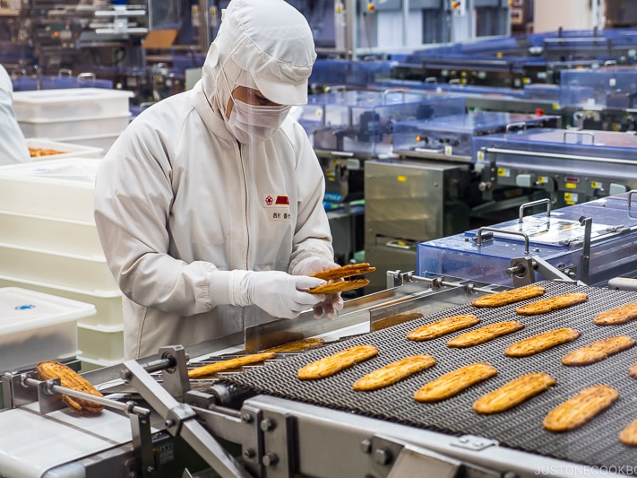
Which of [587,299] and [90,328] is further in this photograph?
[90,328]

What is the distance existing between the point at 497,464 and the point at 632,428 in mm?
252

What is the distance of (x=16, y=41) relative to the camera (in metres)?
5.95

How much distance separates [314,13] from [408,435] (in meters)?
7.83

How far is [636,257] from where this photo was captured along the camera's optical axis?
2.94 m

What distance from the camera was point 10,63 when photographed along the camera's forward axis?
629 cm

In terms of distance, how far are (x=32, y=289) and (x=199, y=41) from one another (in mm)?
5616

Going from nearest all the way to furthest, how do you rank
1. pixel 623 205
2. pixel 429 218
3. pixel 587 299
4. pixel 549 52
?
1. pixel 587 299
2. pixel 623 205
3. pixel 429 218
4. pixel 549 52

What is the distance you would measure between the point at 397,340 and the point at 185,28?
7.19 m

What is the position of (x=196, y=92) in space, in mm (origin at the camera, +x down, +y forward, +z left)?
(-378, 2375, 315)

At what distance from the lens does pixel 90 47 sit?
22.0 ft

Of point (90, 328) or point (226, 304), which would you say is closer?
point (226, 304)

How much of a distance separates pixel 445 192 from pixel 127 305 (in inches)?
125

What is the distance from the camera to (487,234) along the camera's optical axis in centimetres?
288

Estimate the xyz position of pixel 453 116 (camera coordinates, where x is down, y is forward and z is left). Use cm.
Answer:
(-82, 609, -90)

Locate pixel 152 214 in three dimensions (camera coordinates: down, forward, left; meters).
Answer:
(-0.06, 2.24, 0.40)

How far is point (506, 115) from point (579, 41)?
2.82 metres

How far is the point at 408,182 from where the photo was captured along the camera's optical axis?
5472mm

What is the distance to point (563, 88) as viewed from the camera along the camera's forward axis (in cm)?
672

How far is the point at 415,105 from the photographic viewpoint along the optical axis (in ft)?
20.1

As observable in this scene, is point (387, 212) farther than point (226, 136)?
Yes

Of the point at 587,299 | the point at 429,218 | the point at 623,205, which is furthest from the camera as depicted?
the point at 429,218

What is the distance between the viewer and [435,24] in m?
9.82
